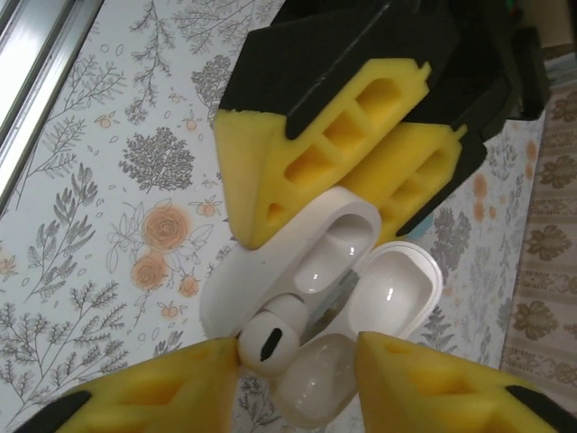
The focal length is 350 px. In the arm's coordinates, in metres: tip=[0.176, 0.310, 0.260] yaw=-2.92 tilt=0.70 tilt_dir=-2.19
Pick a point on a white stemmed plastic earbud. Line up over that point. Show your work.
White stemmed plastic earbud: at (269, 340)
Going straight down, the gripper lands at: (295, 350)
Gap right in the picture ≈ -0.009 m
Gap up in the picture ≈ 0.005 m
Picture right, in the arm's axes = (cos(yaw), sin(yaw)) = (cos(-2.92), sin(-2.92)) = (-0.976, -0.220)
Picture up, in the arm's axes = (-sin(yaw), cos(yaw)) = (0.220, -0.976)
Move = gap right · picture right + gap up · picture up = -0.009 · (-0.976, -0.220) + 0.005 · (0.220, -0.976) = (0.010, -0.003) m
Target = tip + move = (0.176, 0.310) + (0.010, -0.003) = (0.186, 0.307) m
Length of the move = √(0.010² + (-0.003)²) = 0.010 m
Lined up before moving (within 0.02 m)? 0.010 < 0.02, so yes
